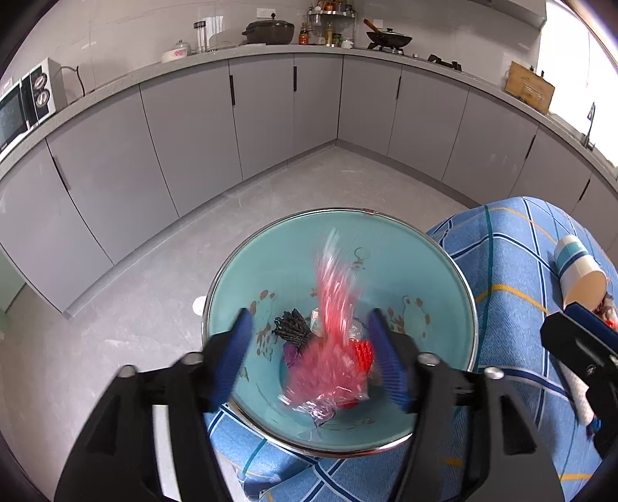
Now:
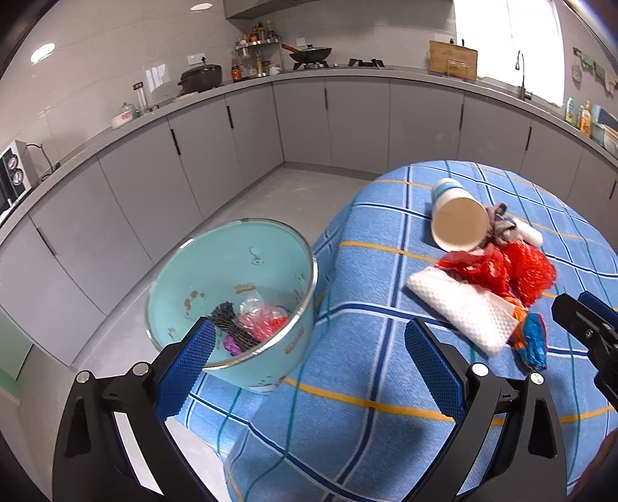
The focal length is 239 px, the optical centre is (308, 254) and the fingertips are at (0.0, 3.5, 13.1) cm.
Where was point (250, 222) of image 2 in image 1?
[374, 216]
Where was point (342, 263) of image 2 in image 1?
[503, 314]
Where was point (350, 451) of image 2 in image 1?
out of view
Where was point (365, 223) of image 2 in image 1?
[513, 263]
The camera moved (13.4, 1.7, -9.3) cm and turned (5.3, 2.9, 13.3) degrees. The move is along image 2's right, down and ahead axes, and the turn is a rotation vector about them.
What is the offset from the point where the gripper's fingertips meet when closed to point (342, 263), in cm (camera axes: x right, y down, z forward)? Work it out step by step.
Match in image 1: (503, 314)
Lens distortion: too large to triangulate
Depth ≈ 24.8 cm
Right of the camera = (x − centre x) × depth / focal length = (342 − 308) × 24.8 / 239 = 3.5 cm
Down from the camera = (y − centre y) × depth / focal length = (263 − 254) × 24.8 / 239 = 0.9 cm
From the fingertips = (right, down, depth) − fingertips = (3.5, 0.9, 24.8) − (0.0, 3.5, 13.1) = (3.5, -2.6, 11.7) cm
Between the fingers? no
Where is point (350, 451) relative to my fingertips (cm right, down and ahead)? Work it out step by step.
Match in image 1: out of view, so can't triangulate
Depth ≈ 13.6 cm
Right of the camera ≈ 3.2 cm
Down from the camera ≈ 15.3 cm
From the fingertips = (right, down, depth) − fingertips = (3.2, 15.3, 13.6) − (0.0, 3.5, 13.1) = (3.2, 11.8, 0.5) cm
Between the fingers? no
